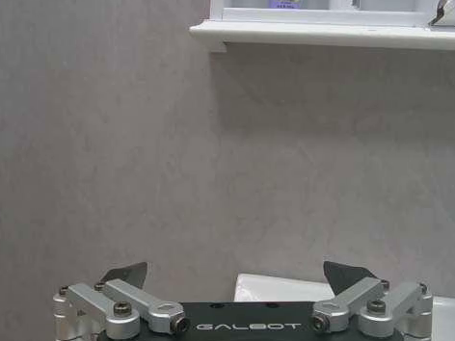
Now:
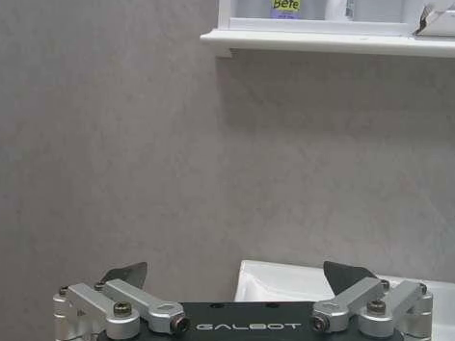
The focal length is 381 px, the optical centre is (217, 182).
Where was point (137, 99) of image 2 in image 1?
[124, 99]
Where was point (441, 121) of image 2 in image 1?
out of view
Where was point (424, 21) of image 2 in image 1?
[442, 9]
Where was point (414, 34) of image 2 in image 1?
[429, 24]
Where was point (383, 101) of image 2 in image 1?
[393, 100]
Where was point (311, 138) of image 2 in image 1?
[314, 140]
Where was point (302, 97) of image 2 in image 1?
[303, 96]
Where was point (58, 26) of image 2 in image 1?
[39, 20]
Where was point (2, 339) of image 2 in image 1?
out of view
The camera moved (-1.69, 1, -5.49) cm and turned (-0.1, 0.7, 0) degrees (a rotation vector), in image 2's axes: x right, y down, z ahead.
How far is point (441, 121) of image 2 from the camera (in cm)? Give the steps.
Match in image 1: out of view, so can't triangulate
Depth ≈ 61.0 cm
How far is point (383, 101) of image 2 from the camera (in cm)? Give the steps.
Match in image 1: (393, 100)
Lens distortion: small
Corrected for the turn = (393, 100) rotated by (0.1, -0.7, 0) degrees = (387, 100)
Disparity in x = 387 - 383 = 4 px, too small to triangulate
Depth ≈ 61.9 cm
